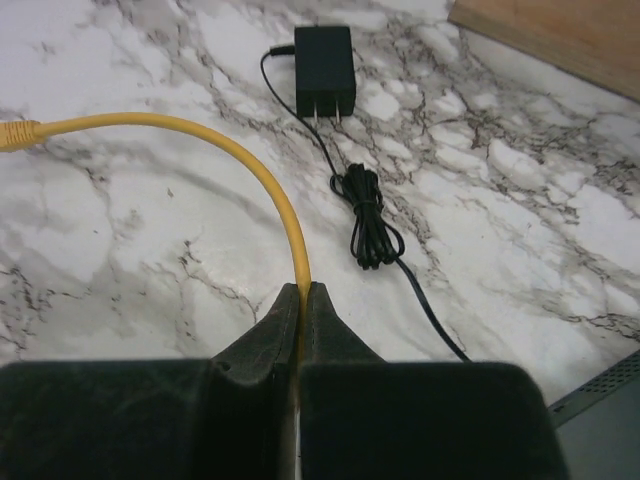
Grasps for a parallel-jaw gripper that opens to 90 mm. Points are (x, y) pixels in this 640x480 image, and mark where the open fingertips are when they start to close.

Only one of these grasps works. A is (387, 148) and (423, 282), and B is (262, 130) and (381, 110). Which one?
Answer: B

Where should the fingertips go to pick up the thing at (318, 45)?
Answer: [[296, 157], [346, 150]]

